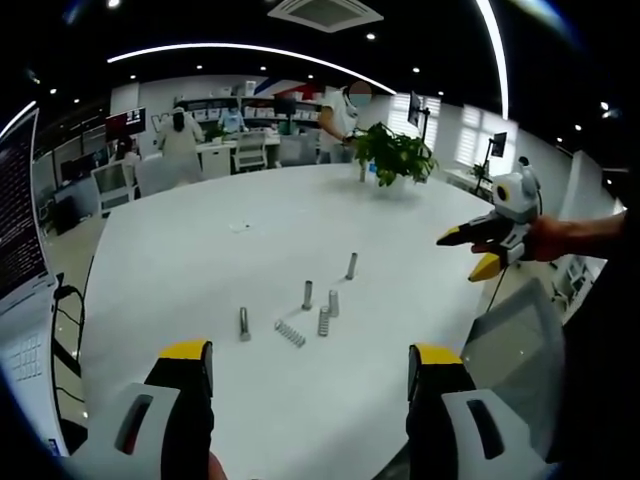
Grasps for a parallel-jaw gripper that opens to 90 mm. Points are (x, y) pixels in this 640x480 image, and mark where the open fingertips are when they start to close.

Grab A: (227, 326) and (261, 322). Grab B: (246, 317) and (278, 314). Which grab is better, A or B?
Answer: A

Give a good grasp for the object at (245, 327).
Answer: [[234, 324], [255, 324]]

